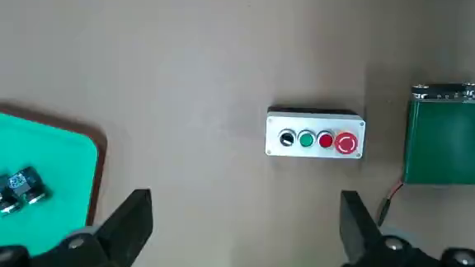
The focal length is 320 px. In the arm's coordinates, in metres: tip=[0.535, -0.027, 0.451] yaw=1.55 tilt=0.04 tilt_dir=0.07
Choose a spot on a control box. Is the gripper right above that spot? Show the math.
Control box: at (299, 133)
Spot straight below the gripper: (264, 78)
Offset right in the picture ≈ 0.062 m
Offset up in the picture ≈ -0.086 m
Picture right, in the arm's axes = (cos(yaw), sin(yaw)) = (cos(1.55), sin(1.55)) = (0.021, 1.000)
Picture up, in the arm's axes = (-sin(yaw), cos(yaw)) = (-1.000, 0.021)
Move = offset right * picture right + offset up * picture up = 0.062 * (0.021, 1.000) + (-0.086) * (-1.000, 0.021) = (0.087, 0.060) m
Goal = tip + move = (0.535, -0.027) + (0.087, 0.060) = (0.622, 0.033) m
Length of the move = sqrt(0.087^2 + 0.060^2) = 0.106 m
Lined up (within 0.02 m)? 0.106 >= 0.02, so no
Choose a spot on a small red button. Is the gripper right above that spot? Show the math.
Small red button: at (345, 141)
Spot straight below the gripper: (264, 78)
Offset right in the picture ≈ 0.137 m
Offset up in the picture ≈ -0.097 m
Picture right, in the arm's axes = (cos(yaw), sin(yaw)) = (cos(1.55), sin(1.55)) = (0.021, 1.000)
Picture up, in the arm's axes = (-sin(yaw), cos(yaw)) = (-1.000, 0.021)
Move = offset right * picture right + offset up * picture up = 0.137 * (0.021, 1.000) + (-0.097) * (-1.000, 0.021) = (0.100, 0.135) m
Goal = tip + move = (0.535, -0.027) + (0.100, 0.135) = (0.635, 0.108) m
Length of the move = sqrt(0.100^2 + 0.135^2) = 0.168 m
Lined up (within 0.02 m)? 0.168 >= 0.02, so no
